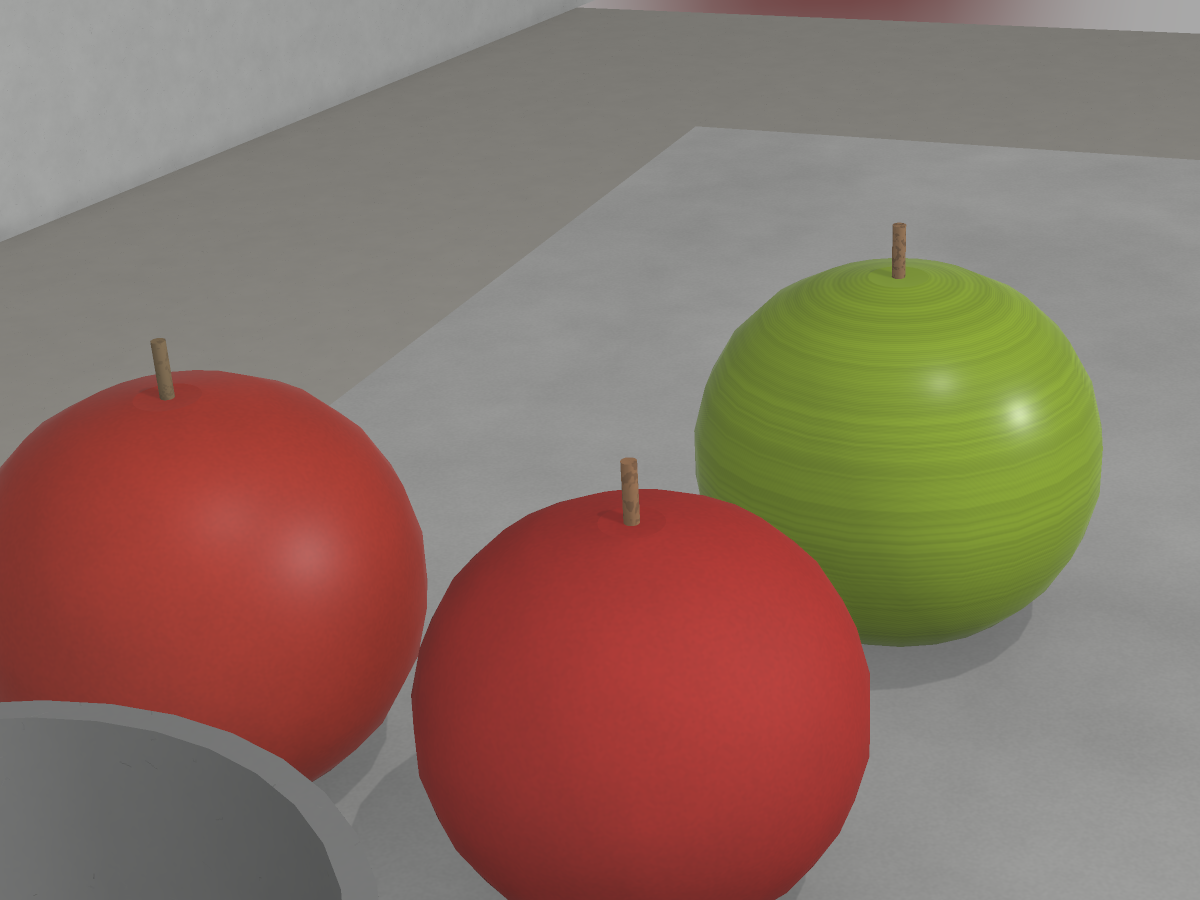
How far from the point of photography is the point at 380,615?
306mm

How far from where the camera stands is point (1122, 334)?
502 mm

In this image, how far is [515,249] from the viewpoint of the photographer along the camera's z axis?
3246 millimetres

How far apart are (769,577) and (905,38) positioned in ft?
14.409

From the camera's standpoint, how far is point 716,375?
35.6cm

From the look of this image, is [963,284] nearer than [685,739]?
No

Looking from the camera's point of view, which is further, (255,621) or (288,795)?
(255,621)

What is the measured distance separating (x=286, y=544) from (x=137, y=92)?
3.552 metres

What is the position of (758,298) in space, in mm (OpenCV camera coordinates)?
(46, -44, 540)

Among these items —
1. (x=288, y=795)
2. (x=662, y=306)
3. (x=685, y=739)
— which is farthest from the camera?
(x=662, y=306)

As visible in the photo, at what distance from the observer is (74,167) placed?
3557 mm

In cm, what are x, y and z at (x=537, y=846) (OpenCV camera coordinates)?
(-0.9, 5.6, 26.3)

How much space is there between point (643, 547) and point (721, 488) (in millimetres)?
78

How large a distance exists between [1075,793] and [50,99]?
3421 millimetres

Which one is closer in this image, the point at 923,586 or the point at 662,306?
the point at 923,586

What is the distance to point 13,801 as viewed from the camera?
0.601 ft

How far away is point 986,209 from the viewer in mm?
602

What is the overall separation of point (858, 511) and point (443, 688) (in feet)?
0.299

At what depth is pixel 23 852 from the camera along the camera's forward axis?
0.185 meters

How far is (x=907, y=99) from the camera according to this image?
399.0 cm

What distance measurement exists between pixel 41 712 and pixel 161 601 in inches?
4.18

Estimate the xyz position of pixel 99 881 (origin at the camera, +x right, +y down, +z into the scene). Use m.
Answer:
(-0.050, 0.043, 0.185)

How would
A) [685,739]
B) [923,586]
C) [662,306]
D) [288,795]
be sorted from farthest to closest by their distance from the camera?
[662,306], [923,586], [685,739], [288,795]
